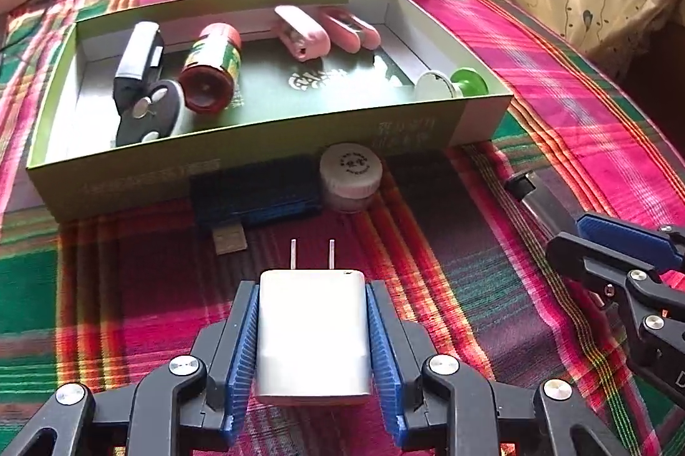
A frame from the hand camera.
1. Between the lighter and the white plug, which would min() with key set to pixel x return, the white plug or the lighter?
the white plug
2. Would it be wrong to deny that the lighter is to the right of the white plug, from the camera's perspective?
yes
